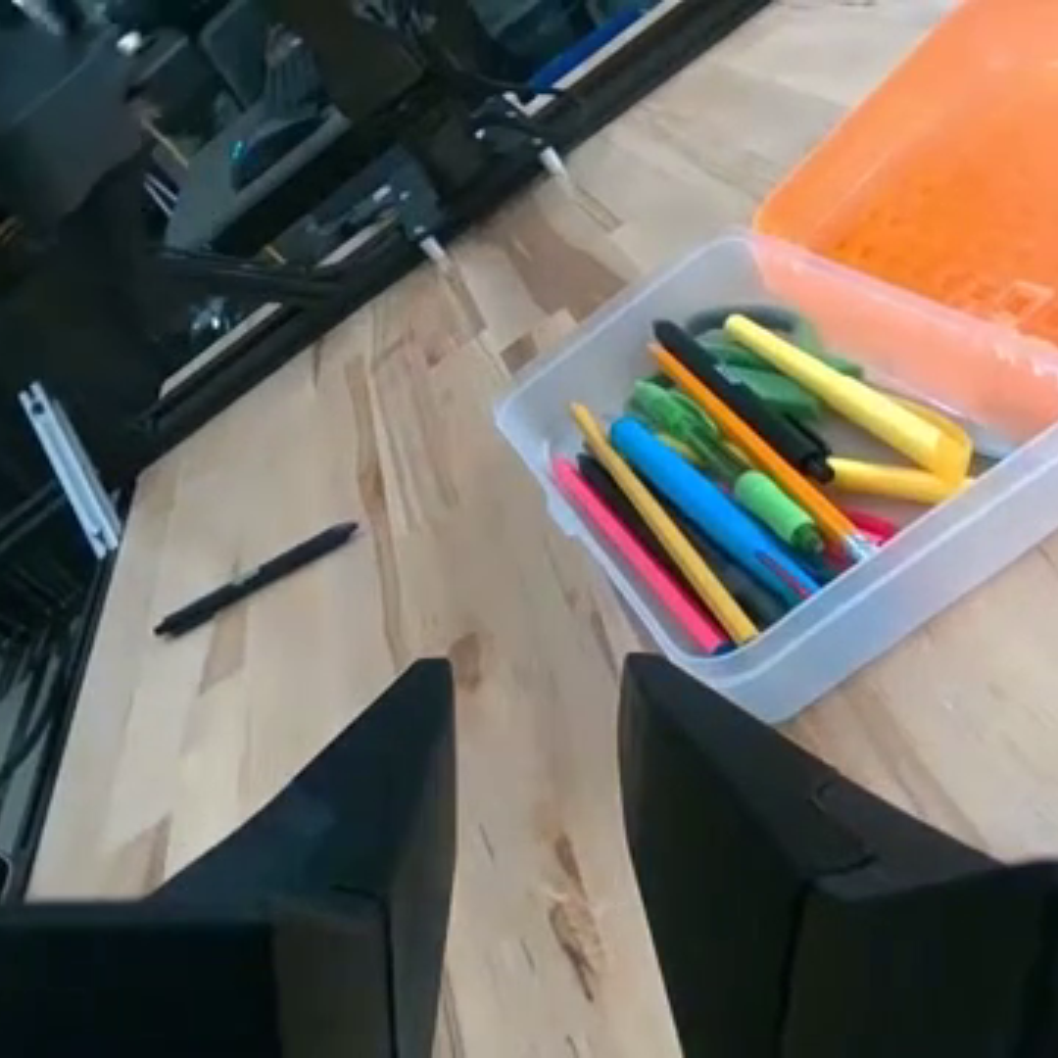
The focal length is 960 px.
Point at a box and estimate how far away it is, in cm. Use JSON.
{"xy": [1021, 386], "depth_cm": 26.9}
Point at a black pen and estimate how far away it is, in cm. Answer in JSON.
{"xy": [336, 539], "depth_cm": 50.0}
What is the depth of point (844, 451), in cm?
31.7
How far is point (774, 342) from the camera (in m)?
0.356
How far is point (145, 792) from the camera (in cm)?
44.9
